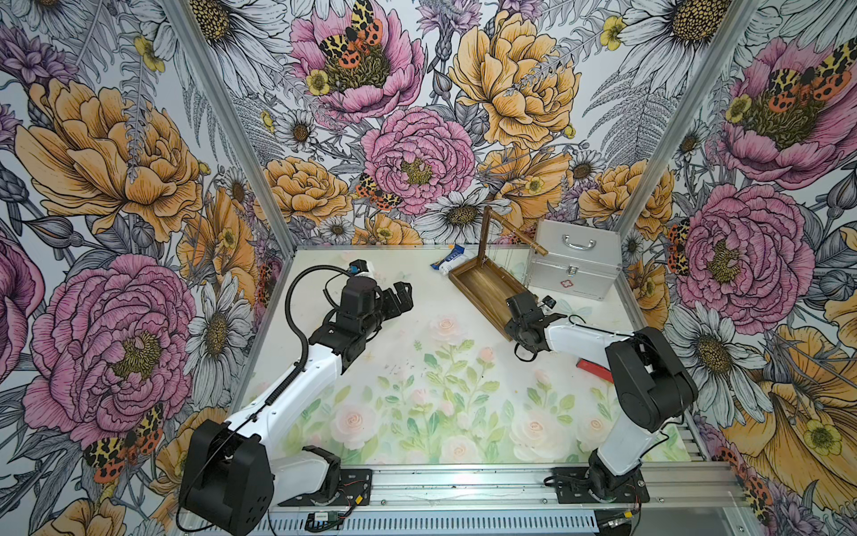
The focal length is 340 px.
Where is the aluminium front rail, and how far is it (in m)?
(452, 488), 0.769 m
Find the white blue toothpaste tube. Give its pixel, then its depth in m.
(452, 259), 1.158 m
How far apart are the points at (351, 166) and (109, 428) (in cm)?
80.2
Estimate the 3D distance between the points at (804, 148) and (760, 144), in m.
0.092
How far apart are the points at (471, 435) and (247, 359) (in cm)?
68.8
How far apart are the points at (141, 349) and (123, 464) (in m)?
0.203
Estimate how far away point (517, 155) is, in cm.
100.8
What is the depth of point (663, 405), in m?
0.482
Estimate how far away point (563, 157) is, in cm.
101.0
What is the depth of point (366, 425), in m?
0.846
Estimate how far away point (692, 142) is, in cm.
89.1
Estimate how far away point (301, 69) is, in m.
0.828
